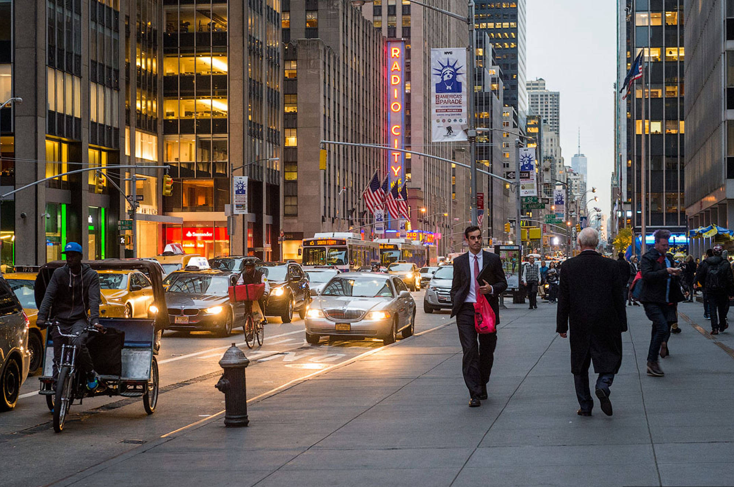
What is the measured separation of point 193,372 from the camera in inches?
595

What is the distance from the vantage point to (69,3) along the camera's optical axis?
5559cm

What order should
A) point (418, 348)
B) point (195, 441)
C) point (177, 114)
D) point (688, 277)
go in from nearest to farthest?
1. point (195, 441)
2. point (418, 348)
3. point (688, 277)
4. point (177, 114)

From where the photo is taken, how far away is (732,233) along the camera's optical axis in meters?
35.4

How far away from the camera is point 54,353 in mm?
9828

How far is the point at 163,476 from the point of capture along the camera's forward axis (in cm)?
726

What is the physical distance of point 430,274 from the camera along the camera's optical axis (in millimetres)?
55906

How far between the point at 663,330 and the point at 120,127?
5496cm

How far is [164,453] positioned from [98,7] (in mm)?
56770

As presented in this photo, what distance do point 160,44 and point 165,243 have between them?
16.1m

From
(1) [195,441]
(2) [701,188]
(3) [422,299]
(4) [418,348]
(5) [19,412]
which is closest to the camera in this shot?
(1) [195,441]

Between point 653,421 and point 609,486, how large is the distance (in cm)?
277

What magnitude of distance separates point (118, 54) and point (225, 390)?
5774 cm

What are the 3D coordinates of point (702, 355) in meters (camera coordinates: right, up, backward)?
(5.46, -1.82, -14.85)

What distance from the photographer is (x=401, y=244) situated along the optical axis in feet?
231

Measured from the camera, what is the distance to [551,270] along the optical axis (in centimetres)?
4028

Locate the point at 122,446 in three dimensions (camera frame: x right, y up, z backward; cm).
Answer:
(-238, -197, -888)

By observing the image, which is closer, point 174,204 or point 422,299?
point 422,299

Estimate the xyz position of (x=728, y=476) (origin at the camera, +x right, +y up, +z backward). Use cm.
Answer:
(253, -163, -638)

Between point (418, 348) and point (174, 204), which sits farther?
point (174, 204)

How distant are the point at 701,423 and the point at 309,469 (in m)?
3.81

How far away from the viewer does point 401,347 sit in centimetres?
1898

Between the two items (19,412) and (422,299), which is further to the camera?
(422,299)
